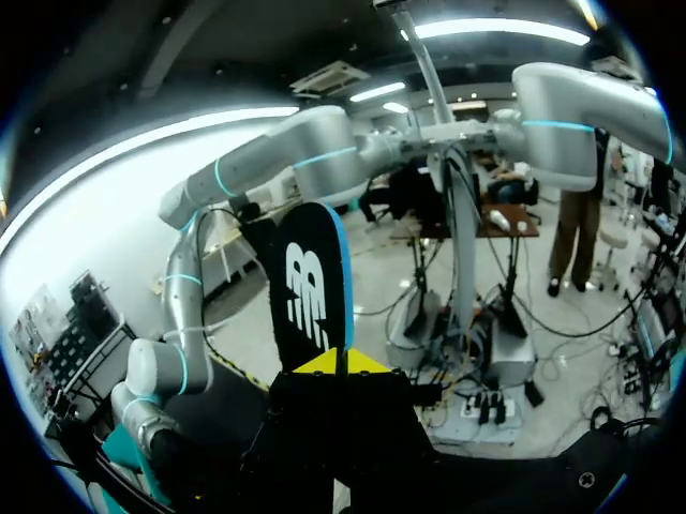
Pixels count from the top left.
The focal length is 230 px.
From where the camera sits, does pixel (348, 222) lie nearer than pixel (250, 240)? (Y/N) N
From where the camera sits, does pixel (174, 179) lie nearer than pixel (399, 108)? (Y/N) Y
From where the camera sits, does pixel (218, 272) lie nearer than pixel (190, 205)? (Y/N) N
